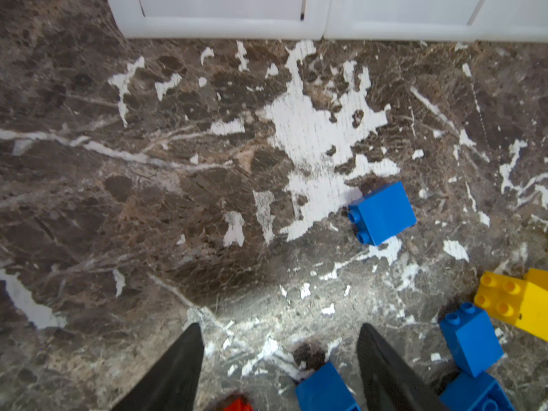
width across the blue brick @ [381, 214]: 4.2 centimetres.
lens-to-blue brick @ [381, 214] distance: 16.7 centimetres.
